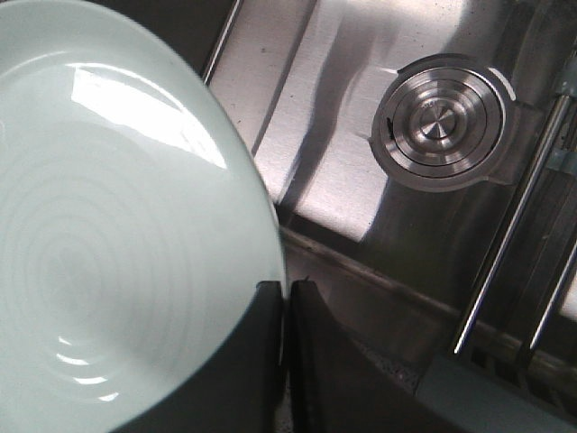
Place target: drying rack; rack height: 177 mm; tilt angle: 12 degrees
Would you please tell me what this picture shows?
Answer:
A dark gripper holds a pale, glossy plate over a stainless steel sink with a round drain and metal rack bars nearby.
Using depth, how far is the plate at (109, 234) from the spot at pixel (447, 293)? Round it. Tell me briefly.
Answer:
My estimate is 33 centimeters.
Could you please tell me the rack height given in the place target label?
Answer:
The rack height given is 177 mm.
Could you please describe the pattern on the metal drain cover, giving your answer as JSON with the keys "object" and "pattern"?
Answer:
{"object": "drain cover", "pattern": "concentric circles"}
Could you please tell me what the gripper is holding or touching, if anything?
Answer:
A pale, round plate
